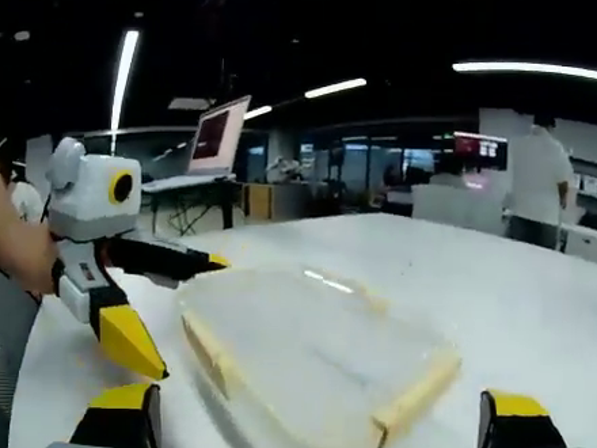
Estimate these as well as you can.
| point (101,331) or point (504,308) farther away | point (504,308) |
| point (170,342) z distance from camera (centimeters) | 23.7 |
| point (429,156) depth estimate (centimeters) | 462.5 |
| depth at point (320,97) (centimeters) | 555.4 |
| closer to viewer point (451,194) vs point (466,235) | point (466,235) |
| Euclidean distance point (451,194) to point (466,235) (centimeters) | 62.3 |
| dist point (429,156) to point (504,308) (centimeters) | 495.5 |
